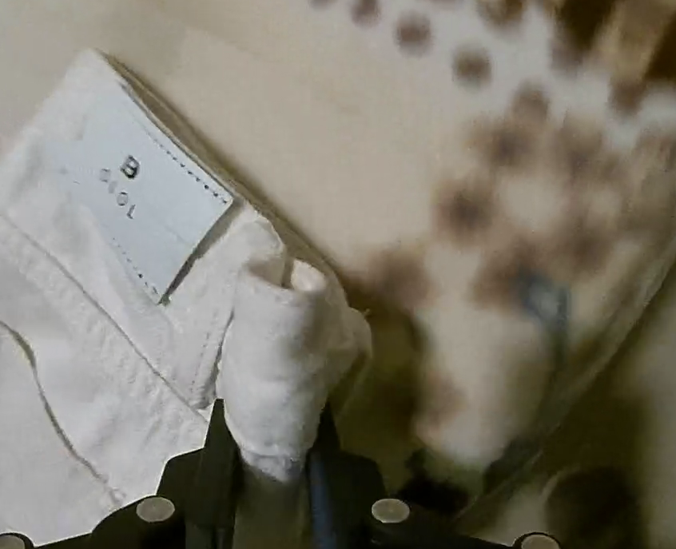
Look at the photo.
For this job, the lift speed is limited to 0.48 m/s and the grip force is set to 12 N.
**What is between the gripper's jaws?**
a fold of white fabric

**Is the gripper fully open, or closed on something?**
closed on something

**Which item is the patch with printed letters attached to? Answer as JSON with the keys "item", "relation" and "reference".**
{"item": "patch with printed letters", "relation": "on", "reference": "white garment"}

**Are the camera and the surface at 134,209 less than 300 mm apart?**
yep

**How far back from the lens is the label near 154,191? A rough figure will do.**
approximately 149 mm

**What's the depth to the surface at 57,204? A rough figure will do.**
approximately 169 mm

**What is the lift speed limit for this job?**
0.48 m/s

